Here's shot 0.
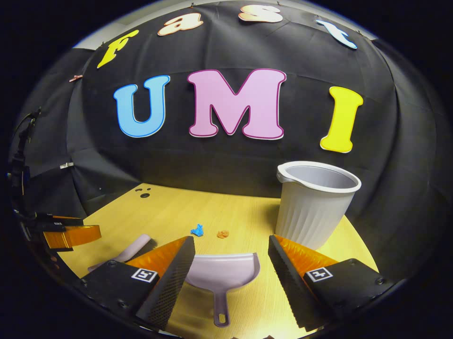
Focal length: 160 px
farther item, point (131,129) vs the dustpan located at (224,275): point (131,129)
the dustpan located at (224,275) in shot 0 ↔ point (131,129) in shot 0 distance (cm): 79
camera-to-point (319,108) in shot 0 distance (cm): 47
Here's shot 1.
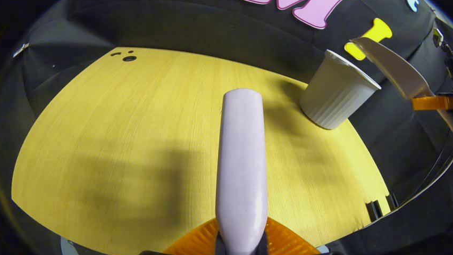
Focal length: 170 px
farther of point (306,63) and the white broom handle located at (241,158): point (306,63)
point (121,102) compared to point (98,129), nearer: point (98,129)
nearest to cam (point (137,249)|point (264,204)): point (264,204)
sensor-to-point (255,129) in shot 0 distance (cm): 56
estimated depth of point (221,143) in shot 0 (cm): 62
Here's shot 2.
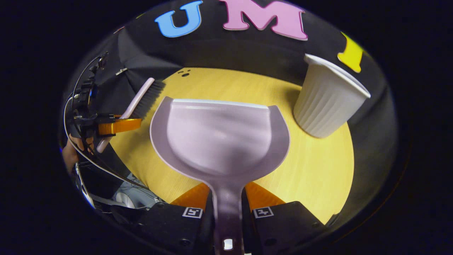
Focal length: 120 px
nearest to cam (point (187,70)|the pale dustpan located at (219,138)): pale dustpan located at (219,138)
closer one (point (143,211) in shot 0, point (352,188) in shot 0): point (352,188) in shot 0
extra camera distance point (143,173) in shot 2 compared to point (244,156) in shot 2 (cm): 12
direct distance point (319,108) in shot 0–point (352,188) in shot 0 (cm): 40
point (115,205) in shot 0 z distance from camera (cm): 59
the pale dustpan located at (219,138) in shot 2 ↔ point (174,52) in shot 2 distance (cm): 73
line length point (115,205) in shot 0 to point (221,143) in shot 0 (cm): 63
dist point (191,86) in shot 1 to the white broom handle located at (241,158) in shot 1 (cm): 39
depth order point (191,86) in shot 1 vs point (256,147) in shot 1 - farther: point (191,86) in shot 1
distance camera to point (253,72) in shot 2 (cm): 53
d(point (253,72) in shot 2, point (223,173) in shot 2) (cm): 59
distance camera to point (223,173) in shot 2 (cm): 14
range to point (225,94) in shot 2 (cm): 46
